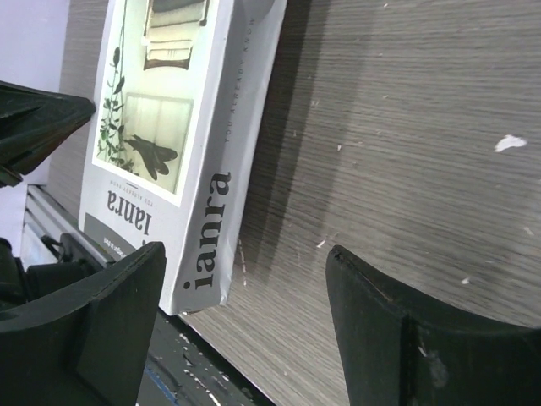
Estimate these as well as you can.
distance, fingertips to the book: 4.7 in.
